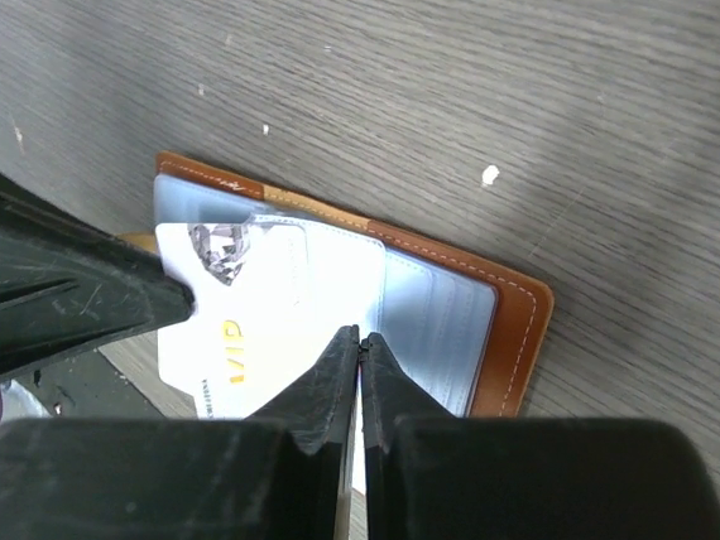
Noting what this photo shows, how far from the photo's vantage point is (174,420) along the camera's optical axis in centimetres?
3.5

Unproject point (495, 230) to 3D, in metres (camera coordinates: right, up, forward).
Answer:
(0.035, 0.010, 0.128)

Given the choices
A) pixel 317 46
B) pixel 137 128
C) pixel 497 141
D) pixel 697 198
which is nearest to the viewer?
pixel 697 198

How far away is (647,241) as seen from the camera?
108mm

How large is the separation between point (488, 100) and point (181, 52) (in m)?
0.120

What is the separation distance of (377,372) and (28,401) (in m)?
0.391

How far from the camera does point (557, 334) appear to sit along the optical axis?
0.126 meters

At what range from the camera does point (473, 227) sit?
0.132 m

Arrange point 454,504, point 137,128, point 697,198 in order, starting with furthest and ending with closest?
point 137,128 > point 697,198 > point 454,504

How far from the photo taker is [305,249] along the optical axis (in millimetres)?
157

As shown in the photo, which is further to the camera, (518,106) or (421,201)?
(421,201)

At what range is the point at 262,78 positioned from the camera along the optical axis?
0.532ft

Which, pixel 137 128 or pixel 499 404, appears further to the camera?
pixel 137 128

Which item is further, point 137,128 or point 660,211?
point 137,128

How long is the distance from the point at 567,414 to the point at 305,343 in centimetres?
8.4

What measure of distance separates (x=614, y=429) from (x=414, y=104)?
0.372 ft

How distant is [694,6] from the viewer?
3.68 inches

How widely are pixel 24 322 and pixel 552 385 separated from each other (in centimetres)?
16.5

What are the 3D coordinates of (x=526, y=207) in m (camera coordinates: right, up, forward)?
(0.041, 0.015, 0.122)

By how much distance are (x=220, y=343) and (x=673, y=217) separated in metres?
0.146

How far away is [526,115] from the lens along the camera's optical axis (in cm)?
11.6

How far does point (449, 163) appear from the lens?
0.131m

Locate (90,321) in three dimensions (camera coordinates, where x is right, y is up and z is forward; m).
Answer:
(-0.091, -0.017, 0.167)
